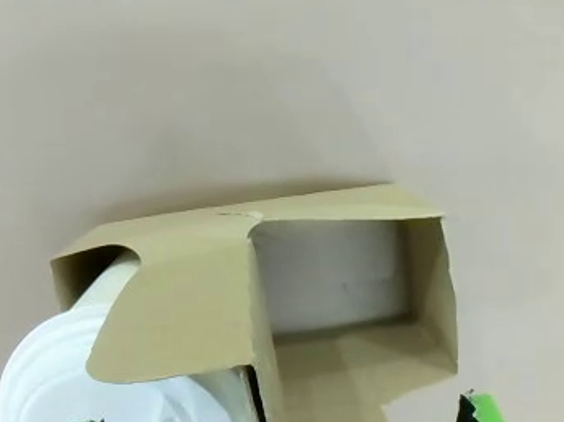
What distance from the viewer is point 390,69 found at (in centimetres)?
34.0

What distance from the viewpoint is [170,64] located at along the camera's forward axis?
1.084 ft

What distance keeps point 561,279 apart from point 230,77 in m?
0.248

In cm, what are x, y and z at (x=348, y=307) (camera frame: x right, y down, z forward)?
(4.0, 5.8, 35.4)

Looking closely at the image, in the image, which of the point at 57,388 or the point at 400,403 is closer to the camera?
the point at 57,388

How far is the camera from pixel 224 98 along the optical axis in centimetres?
33.5

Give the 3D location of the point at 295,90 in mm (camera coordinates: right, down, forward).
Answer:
(8, -70, 337)

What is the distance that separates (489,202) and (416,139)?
0.203 ft

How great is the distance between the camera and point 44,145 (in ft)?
1.084

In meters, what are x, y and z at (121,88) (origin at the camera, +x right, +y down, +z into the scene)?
(-0.092, -0.072, 0.330)

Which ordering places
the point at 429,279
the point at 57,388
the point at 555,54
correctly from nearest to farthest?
the point at 57,388 → the point at 429,279 → the point at 555,54

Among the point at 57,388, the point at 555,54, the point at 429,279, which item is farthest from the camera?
the point at 555,54

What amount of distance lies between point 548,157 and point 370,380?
0.602ft

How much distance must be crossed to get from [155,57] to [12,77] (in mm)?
88

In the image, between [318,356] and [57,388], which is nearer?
[57,388]

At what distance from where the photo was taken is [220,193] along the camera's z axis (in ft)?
1.119

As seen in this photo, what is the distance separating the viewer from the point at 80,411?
17.2cm

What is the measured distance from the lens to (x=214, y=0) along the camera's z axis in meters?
0.328

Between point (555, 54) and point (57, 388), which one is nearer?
point (57, 388)

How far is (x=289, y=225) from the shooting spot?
0.346 metres

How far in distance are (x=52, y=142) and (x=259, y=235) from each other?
135 mm

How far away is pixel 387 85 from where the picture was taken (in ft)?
1.118
